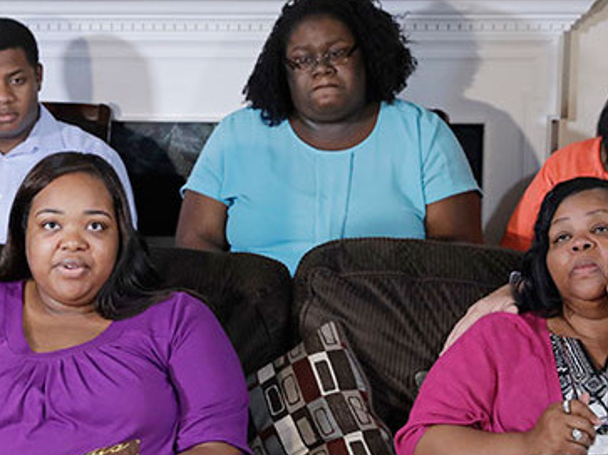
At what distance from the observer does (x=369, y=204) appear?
9.61ft

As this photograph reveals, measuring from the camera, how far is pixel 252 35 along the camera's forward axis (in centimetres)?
389

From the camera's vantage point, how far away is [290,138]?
299cm

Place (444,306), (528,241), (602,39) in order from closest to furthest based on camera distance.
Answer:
1. (444,306)
2. (528,241)
3. (602,39)

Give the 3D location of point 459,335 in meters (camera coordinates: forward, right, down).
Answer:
(2.11, 0.27, 0.19)

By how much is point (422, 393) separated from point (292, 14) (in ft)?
4.42

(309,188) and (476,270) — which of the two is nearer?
(476,270)

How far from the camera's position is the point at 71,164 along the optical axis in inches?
79.6

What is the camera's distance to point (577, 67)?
3.98m

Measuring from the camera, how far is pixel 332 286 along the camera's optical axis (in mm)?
2304

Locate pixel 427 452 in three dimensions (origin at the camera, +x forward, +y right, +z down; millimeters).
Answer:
(1935, 194, 355)

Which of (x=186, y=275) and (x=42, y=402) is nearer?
(x=42, y=402)

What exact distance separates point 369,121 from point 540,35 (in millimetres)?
1123

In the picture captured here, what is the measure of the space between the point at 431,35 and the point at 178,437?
2.24 m

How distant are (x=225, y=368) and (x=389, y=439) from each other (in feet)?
1.14

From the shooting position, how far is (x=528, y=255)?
2093 millimetres

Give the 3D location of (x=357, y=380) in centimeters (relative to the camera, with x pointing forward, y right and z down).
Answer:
(218, 9, 27)

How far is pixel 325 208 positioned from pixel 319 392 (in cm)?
85

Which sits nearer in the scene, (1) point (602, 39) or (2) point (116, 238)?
(2) point (116, 238)

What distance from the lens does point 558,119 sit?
3935 millimetres

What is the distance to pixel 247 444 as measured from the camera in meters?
2.00

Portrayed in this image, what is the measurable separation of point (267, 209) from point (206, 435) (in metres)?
1.09

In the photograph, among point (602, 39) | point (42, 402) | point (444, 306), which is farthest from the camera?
point (602, 39)
